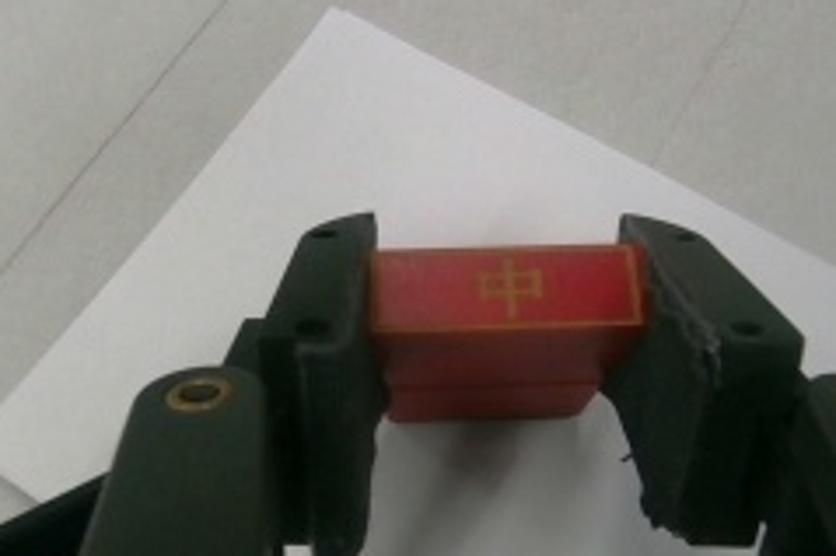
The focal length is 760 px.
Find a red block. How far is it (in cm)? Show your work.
Location: (501, 330)
Opposite edges: (376, 336), (641, 329)
Apparent size = √((641 − 376)² + (336 − 329)²) = 265 px
Physical size ≈ 2.9 cm
Depth = focal length × physical size / apparent size = 760 × 2.9 / 265 = 8.3 cm
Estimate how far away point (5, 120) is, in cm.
14.6
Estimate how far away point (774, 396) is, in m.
0.076
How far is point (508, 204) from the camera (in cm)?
13.8
